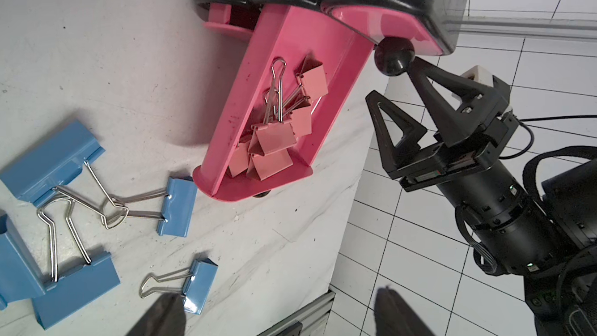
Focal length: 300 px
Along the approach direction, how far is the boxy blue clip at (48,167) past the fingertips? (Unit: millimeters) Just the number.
94
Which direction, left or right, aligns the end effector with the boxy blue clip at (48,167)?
left
